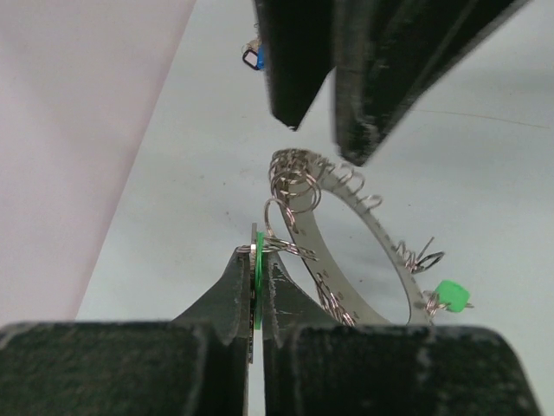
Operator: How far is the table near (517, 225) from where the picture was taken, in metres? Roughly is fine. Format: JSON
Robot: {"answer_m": 0.34}
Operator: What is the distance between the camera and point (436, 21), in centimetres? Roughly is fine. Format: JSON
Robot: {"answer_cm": 10}
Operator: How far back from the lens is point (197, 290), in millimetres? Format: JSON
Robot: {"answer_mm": 541}
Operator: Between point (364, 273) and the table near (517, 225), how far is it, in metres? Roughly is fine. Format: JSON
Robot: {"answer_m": 0.15}
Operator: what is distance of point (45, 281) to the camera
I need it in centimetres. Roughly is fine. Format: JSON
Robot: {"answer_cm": 65}
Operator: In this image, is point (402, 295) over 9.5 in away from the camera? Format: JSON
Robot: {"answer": true}
